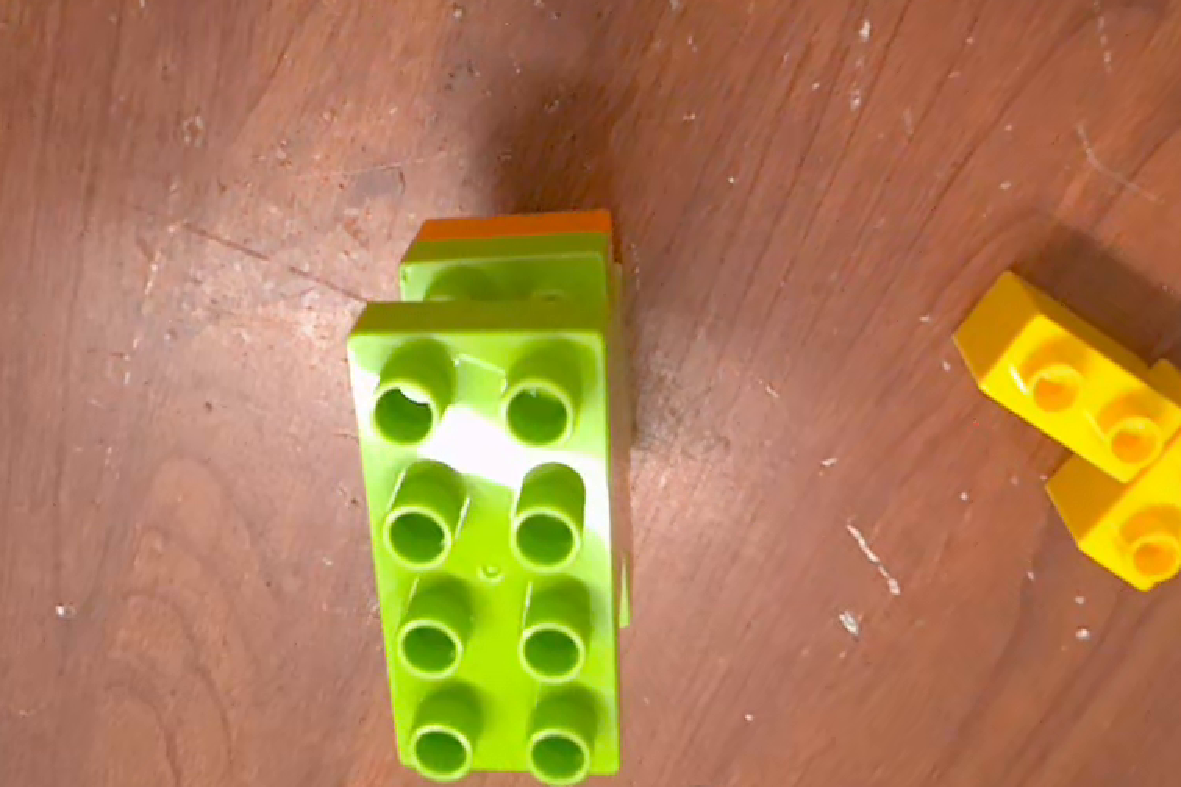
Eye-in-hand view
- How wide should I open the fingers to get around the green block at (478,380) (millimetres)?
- The green block at (478,380) measures 32mm across.
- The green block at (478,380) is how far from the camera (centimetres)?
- Relative to the camera, the green block at (478,380) sits at a depth of 13.8cm.
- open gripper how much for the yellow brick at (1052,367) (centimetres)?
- The width of the yellow brick at (1052,367) is 1.8cm.
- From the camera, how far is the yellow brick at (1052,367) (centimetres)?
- The camera is separated from the yellow brick at (1052,367) by 17.4cm.
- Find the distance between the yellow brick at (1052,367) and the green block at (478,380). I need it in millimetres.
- The 3D distance between the yellow brick at (1052,367) and the green block at (478,380) comes to 98mm.
